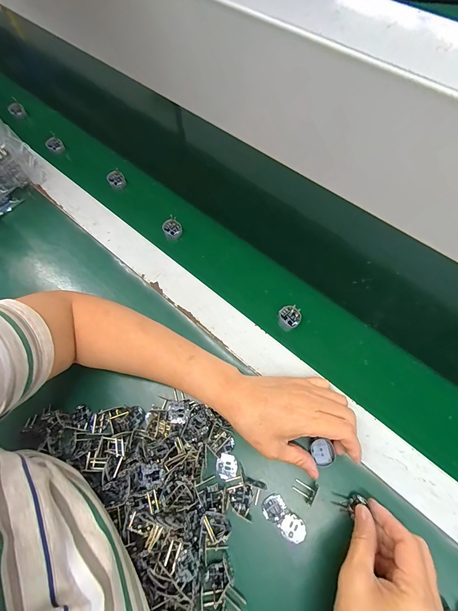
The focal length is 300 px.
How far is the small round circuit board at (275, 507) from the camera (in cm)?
30.8
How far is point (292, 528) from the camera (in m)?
0.299
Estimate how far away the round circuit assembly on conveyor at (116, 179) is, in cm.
50.3
